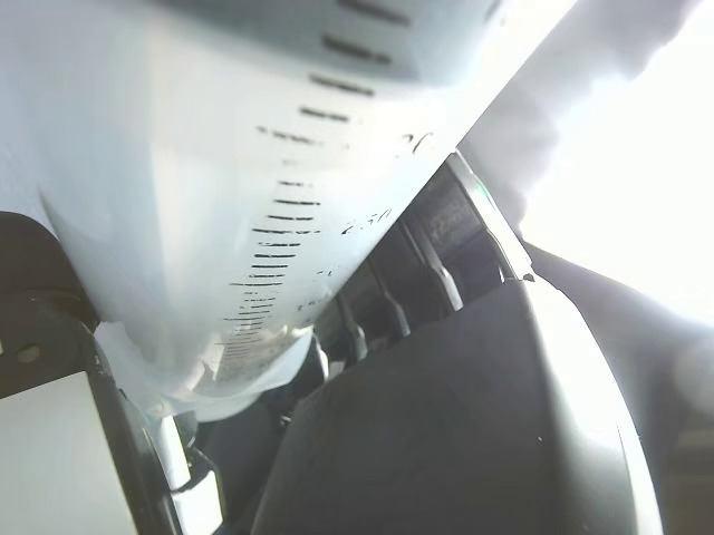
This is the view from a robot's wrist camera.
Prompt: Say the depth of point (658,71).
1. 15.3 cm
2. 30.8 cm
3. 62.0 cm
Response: 2

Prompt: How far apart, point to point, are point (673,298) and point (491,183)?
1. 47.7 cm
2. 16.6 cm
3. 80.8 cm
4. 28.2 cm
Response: 4

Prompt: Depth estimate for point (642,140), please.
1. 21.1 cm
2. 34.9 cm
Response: 2

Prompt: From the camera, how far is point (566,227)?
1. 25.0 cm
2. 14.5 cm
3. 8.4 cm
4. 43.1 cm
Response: 4

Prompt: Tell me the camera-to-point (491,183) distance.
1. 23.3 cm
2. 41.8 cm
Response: 2

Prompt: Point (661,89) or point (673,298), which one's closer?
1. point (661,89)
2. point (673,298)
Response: 1

